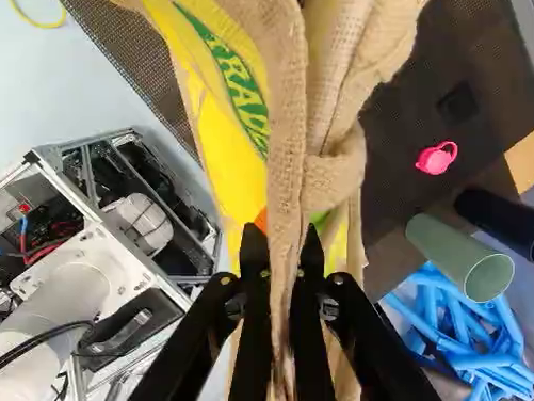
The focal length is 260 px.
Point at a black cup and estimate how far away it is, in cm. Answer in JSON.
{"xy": [527, 226], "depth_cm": 41.2}
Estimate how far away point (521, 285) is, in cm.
111.5
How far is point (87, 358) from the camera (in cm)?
67.1
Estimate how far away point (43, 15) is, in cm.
85.5
